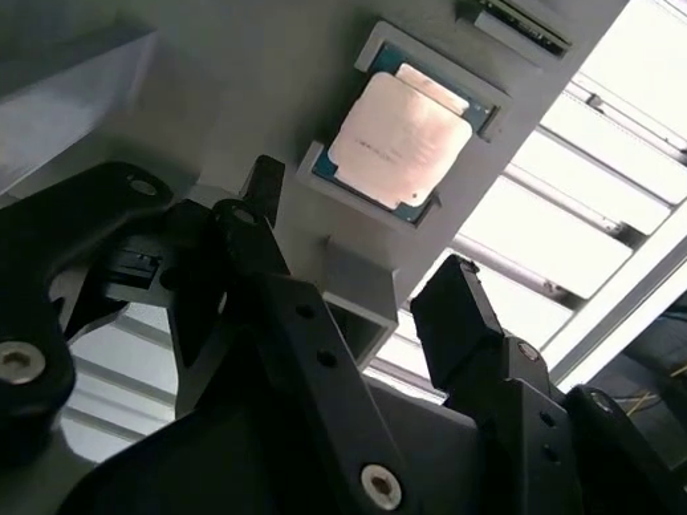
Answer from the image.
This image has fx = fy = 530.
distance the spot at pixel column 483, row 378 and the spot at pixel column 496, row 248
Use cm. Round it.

14 cm

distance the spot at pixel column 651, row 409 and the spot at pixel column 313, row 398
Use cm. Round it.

164 cm

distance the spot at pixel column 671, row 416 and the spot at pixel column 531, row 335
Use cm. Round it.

147 cm

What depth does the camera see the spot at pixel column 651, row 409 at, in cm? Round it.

142 cm

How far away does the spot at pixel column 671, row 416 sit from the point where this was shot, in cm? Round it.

144 cm

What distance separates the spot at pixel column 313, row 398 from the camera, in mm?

70 mm

